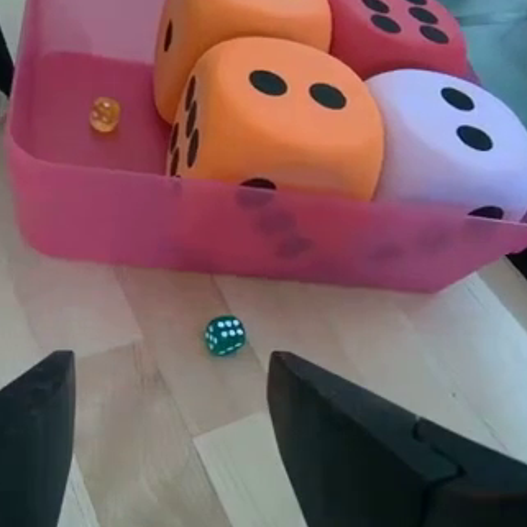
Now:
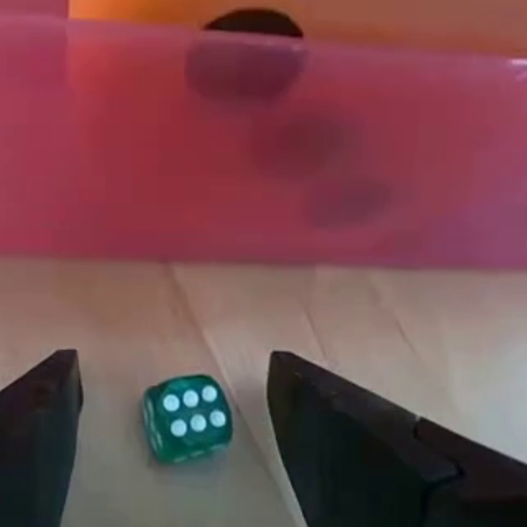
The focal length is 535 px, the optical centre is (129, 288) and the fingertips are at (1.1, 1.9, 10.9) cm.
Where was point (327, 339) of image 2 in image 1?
[286, 315]
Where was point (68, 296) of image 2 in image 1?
[167, 287]
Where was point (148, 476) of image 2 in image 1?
[207, 361]
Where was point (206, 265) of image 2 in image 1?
[228, 277]
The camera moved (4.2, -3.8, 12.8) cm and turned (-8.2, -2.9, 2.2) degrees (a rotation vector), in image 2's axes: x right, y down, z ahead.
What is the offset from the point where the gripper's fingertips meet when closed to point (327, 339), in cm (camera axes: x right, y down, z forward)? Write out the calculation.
Same point in image 1: (286, 315)
Lens distortion: small
With the camera's turn undone = (286, 315) rotated by (8.2, 2.9, -2.2) degrees = (316, 231)
Shift in y = 231 − 339 = -108 px
Pixels from centre = 231 − 288 = -57 px
Depth = (focal length × move down − pixels from centre × move ahead) ÷ shift = (535 × (-3.8) − (-57) × 12.8) ÷ (-108) = (-2033 − (-729.6)) ÷ (-108) = -1303.4 ÷ (-108) = 12.1 cm
Right of the camera = (x − centre x) × depth ÷ focal length = (327 − 129) × 12.1 ÷ 535 = 4.5 cm
Down from the camera = (y − centre y) × depth ÷ focal length = (339 − 288) × 12.1 ÷ 535 = 1.2 cm
Offset = (right, down, depth) − fingertips = (4.5, 1.2, 12.1) − (1.1, 1.9, 10.9) = (3.4, -0.7, 1.2) cm
Would the fingertips close on that exact spot? maybe
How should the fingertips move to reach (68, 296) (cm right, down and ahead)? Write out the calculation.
Same point in image 1: (167, 287)
Lens distortion: small
With the camera's turn undone = (167, 287) rotated by (8.2, 2.9, -2.2) degrees = (193, 208)
Shift in x = 193 − 68 = 125 px
Pixels from centre = 193 − 129 = 64 px
Depth = (focal length × move right − pixels from centre × move ahead) ÷ shift = (535 × 4.2 − 64 × 12.8) ÷ 125 = (2247 − 819.2) ÷ 125 = 1427.8 ÷ 125 = 11.4 cm
Right of the camera = (x − centre x) × depth ÷ focal length = (68 − 129) × 11.4 ÷ 535 = -1.3 cm
Down from the camera = (y − centre y) × depth ÷ focal length = (296 − 288) × 11.4 ÷ 535 = 0.2 cm
Offset = (right, down, depth) − fingertips = (-1.3, 0.2, 11.4) − (1.1, 1.9, 10.9) = (-2.4, -1.7, 0.5) cm
Would the fingertips close on that exact spot? maybe
